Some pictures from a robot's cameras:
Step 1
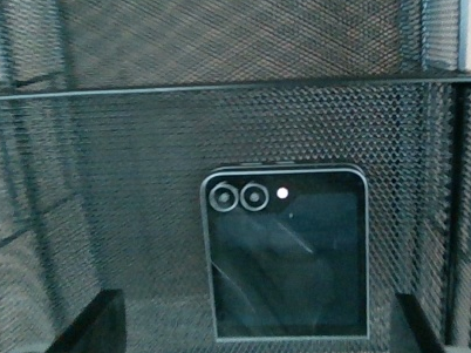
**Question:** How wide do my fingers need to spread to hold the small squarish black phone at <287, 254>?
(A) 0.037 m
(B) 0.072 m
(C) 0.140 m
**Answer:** (B) 0.072 m

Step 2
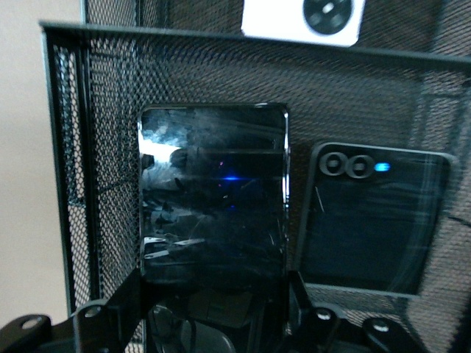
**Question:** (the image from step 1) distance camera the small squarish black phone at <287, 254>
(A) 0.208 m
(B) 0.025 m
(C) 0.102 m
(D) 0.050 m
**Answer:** (A) 0.208 m

